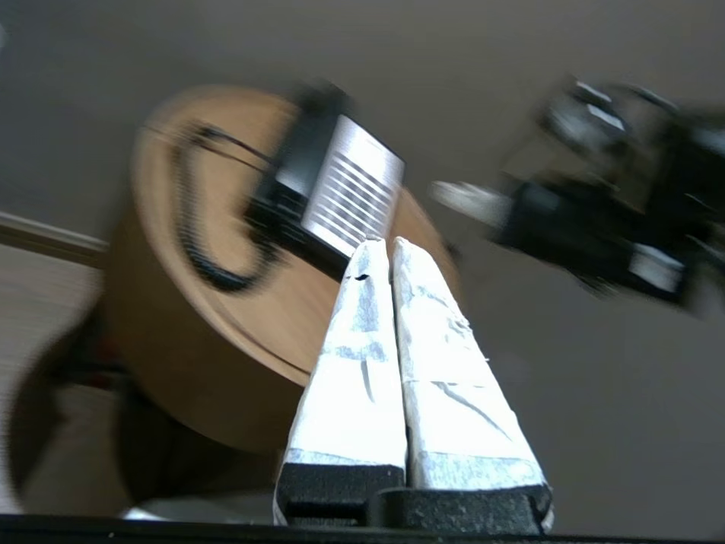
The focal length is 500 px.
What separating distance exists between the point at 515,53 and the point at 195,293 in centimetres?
63.8

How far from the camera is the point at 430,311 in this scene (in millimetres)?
103

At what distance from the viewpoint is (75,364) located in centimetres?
87.4

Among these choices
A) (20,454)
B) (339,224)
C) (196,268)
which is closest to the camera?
(196,268)

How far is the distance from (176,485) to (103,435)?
0.534 ft

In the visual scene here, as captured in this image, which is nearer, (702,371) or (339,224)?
(339,224)

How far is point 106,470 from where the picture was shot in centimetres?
83.5

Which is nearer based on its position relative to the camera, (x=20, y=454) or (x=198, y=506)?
(x=198, y=506)

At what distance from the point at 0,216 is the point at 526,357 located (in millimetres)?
1137

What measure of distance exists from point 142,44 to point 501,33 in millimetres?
511

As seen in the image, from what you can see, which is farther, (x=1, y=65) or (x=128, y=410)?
(x=128, y=410)

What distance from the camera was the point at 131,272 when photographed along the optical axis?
1.404 ft

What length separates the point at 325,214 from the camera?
502 millimetres

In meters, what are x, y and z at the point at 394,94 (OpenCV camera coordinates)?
(0.053, -0.282, 0.785)

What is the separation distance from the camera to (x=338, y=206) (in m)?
0.521

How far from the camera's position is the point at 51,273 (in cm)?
93.2

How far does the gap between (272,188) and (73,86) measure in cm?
43.7

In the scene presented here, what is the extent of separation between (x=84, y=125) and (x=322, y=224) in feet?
1.639

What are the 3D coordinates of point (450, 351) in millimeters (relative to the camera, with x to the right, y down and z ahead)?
(17, 15, 93)

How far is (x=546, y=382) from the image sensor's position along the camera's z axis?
43.43 inches

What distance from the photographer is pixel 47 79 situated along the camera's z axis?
2.203 feet

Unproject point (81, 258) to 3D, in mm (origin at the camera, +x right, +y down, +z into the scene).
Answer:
(-576, -28, 986)

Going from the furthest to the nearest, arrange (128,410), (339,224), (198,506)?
(128,410), (198,506), (339,224)
